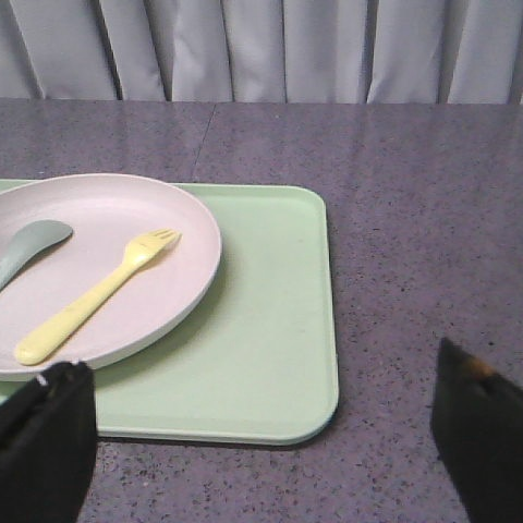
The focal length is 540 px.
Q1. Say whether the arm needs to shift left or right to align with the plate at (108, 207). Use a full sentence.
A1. To reach the plate at (108, 207), the hand has to go left.

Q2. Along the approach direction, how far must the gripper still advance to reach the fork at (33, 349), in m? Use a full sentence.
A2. Measured along the approach axis, the fingertips are short of the fork at (33, 349) by 0.21 meters.

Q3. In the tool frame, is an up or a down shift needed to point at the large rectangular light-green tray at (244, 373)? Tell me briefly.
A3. Move down.

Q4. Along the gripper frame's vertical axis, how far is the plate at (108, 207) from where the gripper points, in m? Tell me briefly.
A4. You'd move 0.06 meters down.

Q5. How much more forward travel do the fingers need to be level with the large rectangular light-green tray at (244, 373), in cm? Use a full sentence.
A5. The axial distance from the jaws to the large rectangular light-green tray at (244, 373) is 19 centimeters.

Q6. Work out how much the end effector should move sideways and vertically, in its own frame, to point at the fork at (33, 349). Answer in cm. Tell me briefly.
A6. Move 14 centimeters left and 11 centimeters down.

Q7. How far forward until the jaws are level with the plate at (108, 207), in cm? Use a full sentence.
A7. The forward offset of the plate at (108, 207) from the gripper's fingertips along the tool axis is 35 centimeters.

